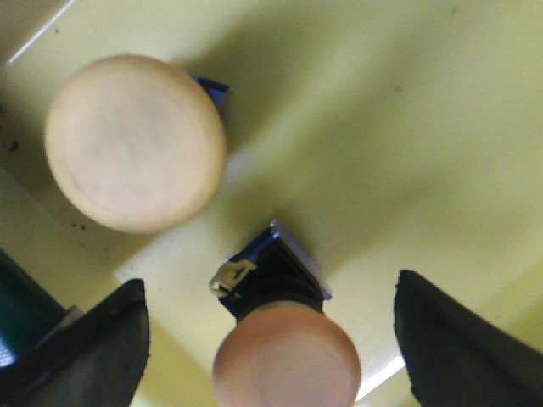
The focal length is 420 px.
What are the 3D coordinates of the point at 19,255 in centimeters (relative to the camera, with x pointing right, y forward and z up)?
(-8.9, 15.1, -2.2)

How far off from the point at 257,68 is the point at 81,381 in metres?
0.12

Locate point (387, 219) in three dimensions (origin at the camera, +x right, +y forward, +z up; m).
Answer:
(0.050, 0.177, -0.011)

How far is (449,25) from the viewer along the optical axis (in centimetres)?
16.0

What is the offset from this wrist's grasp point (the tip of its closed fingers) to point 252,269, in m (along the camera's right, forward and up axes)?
(-0.009, 0.028, 0.006)

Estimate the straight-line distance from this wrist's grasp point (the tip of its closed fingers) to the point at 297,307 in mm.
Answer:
8

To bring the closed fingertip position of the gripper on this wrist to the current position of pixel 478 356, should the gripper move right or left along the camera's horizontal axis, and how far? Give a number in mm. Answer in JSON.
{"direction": "right", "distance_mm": 35}

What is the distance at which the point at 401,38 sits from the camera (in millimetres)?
161

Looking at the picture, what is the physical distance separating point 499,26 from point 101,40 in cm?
15.1

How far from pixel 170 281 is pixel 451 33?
15.0 cm

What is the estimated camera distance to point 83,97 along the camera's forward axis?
89mm

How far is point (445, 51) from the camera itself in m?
0.16

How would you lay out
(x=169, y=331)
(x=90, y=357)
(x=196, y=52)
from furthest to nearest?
(x=169, y=331)
(x=196, y=52)
(x=90, y=357)

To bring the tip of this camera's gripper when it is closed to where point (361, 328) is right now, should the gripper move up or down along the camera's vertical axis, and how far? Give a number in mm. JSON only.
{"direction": "down", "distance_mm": 28}

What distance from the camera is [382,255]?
0.18 meters

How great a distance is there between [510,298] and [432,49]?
113 millimetres

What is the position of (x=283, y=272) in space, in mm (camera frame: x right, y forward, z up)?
(5, 146, -28)

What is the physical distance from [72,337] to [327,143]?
11.7 centimetres

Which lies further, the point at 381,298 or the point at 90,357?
the point at 381,298

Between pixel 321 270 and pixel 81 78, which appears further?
pixel 321 270

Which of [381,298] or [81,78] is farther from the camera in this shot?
[381,298]

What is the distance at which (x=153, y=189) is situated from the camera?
9.4 cm

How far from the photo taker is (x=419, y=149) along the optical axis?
17.1 cm

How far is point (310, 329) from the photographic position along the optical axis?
0.340 feet

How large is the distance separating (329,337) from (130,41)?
0.13 m

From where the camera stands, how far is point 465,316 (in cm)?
8.8

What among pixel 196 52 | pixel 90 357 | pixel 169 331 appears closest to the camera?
pixel 90 357
